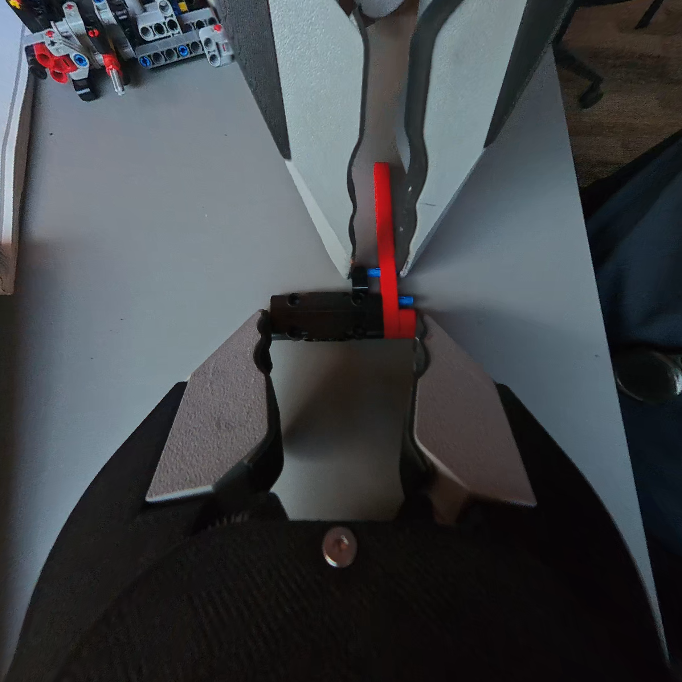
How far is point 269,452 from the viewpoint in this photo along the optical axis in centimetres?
7.1

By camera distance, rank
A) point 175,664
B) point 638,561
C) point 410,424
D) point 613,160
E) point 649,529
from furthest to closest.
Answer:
point 613,160
point 649,529
point 638,561
point 410,424
point 175,664

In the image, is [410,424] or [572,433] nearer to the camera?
[410,424]

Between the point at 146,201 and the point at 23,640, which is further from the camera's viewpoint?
the point at 146,201

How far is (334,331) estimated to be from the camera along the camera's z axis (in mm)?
143

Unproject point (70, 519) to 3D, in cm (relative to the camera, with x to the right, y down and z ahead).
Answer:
(-5.3, 3.5, 5.7)

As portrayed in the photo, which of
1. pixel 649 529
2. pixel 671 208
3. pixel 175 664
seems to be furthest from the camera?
pixel 649 529

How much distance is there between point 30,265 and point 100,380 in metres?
0.078

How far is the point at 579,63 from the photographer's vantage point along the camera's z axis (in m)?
0.947

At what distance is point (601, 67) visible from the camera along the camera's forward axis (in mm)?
1090

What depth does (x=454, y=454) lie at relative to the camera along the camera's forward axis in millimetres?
69

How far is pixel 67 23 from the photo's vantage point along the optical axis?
16.3cm

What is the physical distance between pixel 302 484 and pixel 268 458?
0.072 metres

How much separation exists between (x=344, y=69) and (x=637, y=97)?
5.478ft

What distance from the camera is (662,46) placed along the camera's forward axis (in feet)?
3.676

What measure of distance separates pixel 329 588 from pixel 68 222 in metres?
0.218

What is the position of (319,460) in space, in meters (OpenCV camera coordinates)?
(-0.010, 0.056, 0.136)

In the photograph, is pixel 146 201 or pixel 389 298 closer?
pixel 389 298

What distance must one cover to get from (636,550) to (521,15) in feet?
0.668

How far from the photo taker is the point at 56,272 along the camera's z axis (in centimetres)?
15.7

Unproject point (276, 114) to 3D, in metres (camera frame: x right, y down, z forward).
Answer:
(-0.020, -0.071, 0.093)

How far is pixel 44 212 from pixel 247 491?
0.670ft

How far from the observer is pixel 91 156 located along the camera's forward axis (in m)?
0.174
